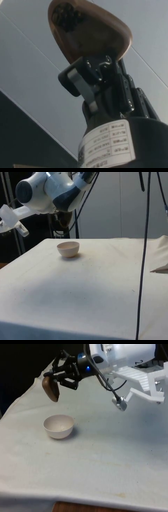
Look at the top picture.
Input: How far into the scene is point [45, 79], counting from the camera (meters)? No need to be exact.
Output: Estimated at 0.66 m.
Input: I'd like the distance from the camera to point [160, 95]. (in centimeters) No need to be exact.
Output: 64 cm.
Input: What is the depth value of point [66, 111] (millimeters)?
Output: It's 705 mm away.
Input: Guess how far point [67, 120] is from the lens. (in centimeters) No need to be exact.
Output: Estimated at 72 cm.
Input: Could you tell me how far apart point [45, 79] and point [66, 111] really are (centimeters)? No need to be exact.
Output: It's about 13 cm.
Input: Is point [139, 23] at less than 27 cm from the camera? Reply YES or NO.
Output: NO
